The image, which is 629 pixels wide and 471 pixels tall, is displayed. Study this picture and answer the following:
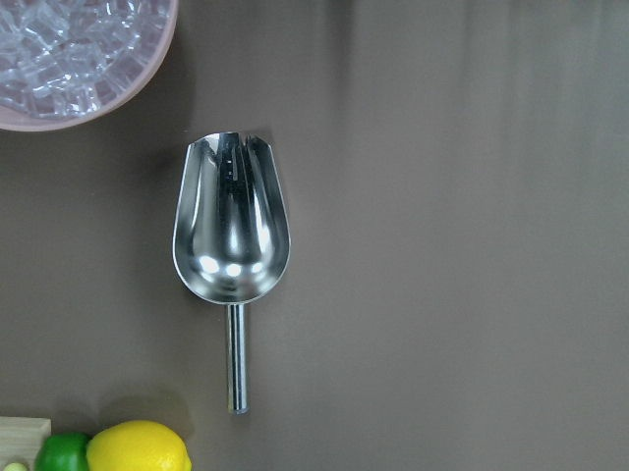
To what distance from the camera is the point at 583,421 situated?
1.558 feet

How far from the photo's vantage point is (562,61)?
1.350 feet

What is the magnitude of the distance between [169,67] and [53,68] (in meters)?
0.094

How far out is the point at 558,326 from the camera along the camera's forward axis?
0.455 metres

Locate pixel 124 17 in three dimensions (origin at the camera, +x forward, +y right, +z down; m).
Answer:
(0.328, -0.138, -0.157)

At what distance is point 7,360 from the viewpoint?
420 mm

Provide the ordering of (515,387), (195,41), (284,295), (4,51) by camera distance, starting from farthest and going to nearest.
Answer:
(515,387) > (284,295) > (195,41) > (4,51)

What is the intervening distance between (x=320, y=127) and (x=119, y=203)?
19.2 cm

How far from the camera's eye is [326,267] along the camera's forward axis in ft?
1.406

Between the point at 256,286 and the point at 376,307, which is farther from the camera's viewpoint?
the point at 376,307

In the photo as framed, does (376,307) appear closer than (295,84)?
No

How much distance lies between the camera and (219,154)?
15.20 inches

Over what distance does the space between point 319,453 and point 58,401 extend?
25.8 cm

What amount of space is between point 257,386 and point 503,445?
26.4cm

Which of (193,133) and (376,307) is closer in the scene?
(193,133)

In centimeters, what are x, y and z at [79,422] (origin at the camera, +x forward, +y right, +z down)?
(43.5, -22.7, 18.1)

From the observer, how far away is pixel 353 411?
0.455 meters

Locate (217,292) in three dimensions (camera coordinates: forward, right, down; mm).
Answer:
(378, -81, 49)

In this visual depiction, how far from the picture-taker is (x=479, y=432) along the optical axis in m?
0.469

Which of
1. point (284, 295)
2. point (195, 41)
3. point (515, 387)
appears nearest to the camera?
point (195, 41)

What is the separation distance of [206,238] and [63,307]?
0.157m

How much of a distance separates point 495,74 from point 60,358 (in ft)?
1.569

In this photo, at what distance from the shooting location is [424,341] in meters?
0.448
